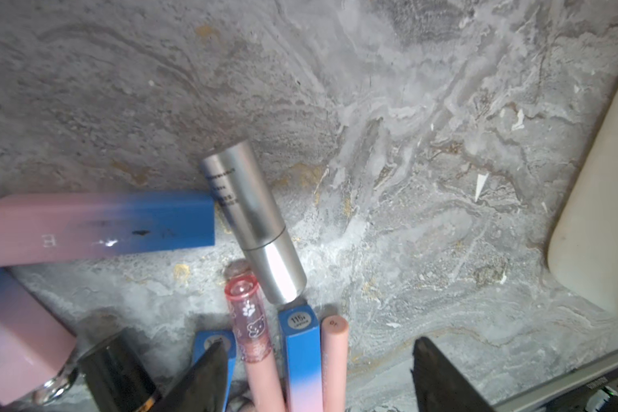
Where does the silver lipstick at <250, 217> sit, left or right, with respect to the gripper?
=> left
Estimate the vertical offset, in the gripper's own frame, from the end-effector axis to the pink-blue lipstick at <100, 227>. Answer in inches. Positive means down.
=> -1.3
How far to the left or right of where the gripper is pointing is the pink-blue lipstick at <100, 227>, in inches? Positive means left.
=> +3.3
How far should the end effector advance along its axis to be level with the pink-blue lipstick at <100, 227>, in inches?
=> 0.9
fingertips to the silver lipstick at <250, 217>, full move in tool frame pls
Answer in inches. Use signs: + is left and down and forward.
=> [+1.2, -1.1, +1.5]
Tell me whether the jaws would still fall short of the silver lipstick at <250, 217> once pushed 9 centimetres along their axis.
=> no
